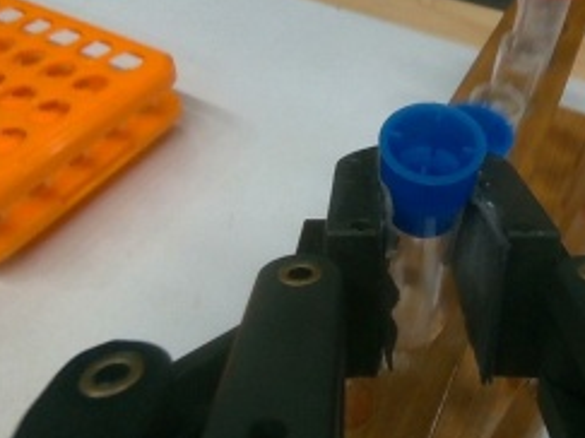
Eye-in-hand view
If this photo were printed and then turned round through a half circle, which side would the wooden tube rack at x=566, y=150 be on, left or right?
left

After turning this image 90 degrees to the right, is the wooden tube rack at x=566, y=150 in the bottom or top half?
bottom

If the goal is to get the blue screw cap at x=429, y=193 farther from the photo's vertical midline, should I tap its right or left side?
left

